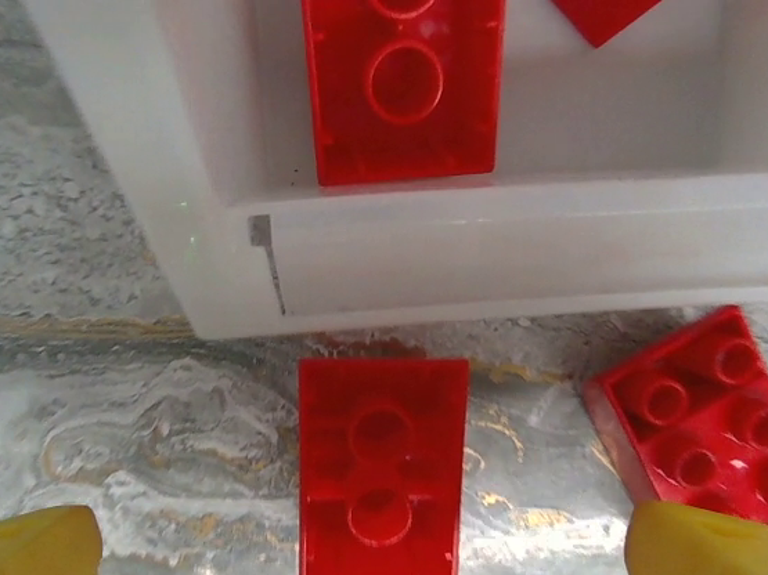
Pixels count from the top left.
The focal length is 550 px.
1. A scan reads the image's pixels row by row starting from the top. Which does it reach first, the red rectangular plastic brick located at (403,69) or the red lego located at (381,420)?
The red rectangular plastic brick
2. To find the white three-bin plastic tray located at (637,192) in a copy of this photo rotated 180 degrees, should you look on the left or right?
Left
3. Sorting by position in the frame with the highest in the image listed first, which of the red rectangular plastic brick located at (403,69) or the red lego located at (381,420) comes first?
The red rectangular plastic brick
